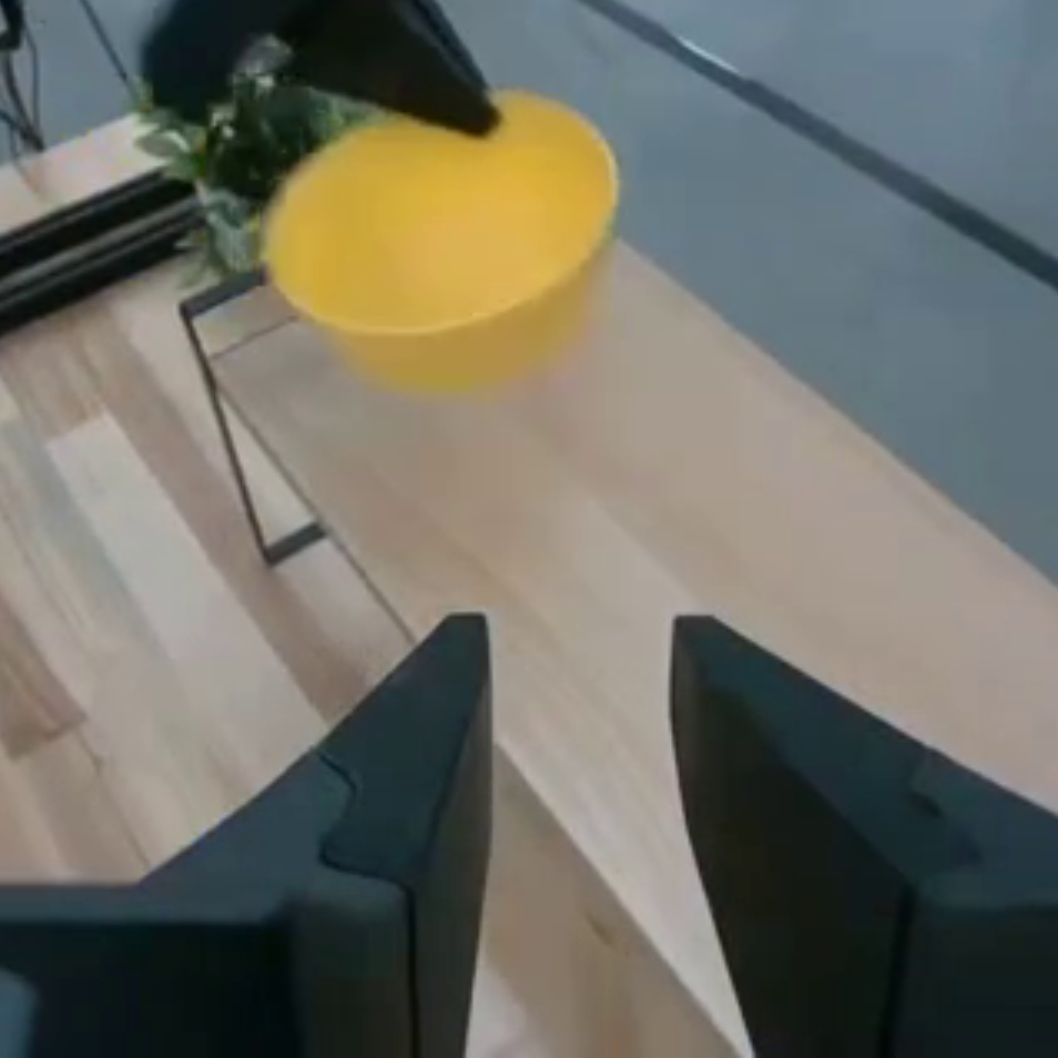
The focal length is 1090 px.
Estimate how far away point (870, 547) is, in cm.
39.9
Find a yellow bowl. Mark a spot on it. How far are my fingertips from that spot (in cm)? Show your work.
Where the fingertips would meet: pixel (581, 652), depth ~ 10.9 cm
Yellow bowl: pixel (440, 227), depth ~ 40.5 cm
Forward = object depth - fingertip depth = 40.5 - 10.9 = 29.6 cm
Right of the fingertips ~ -2.4 cm
Down from the fingertips ~ -10.8 cm
Total distance = sqrt(forward**2 + right**2 + down**2) = sqrt(29.6**2 + (-2.4)**2 + (-10.8)**2) = 31.6 cm
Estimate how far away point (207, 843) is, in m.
0.064
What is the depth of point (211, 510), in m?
0.605
